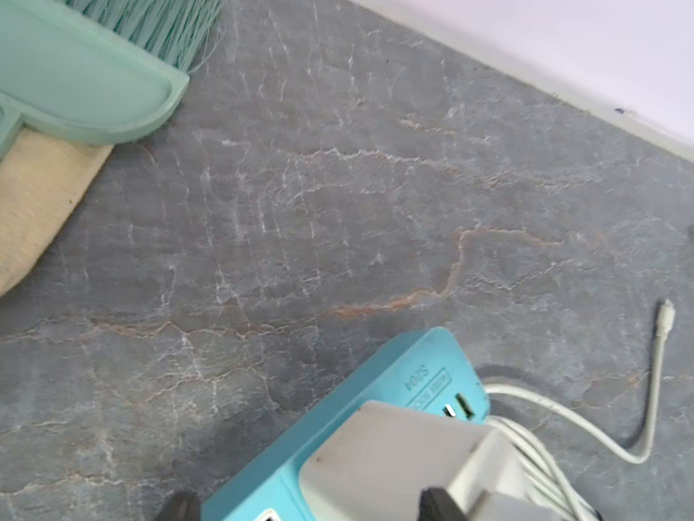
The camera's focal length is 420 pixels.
The point at (130, 75) — depth? [centimetres] No need to be exact. Format: JSON

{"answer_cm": 18}

The point at (199, 169) — depth? [centimetres] No need to be exact. Format: JSON

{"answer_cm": 20}

The point at (587, 260) — depth? [centimetres] No need to be exact. Format: JSON

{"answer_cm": 33}

The point at (98, 316) — depth? [centimetres] No need to be exact. Format: JSON

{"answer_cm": 16}

The point at (0, 148) — depth? [centimetres] No need to be exact. Format: JSON

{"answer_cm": 14}

The point at (54, 412) — depth? [centimetres] No need to be exact. Format: JSON

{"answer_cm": 14}

What's the depth to the point at (692, 222)? [centimetres] No need to be exact. Format: JSON

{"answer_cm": 42}

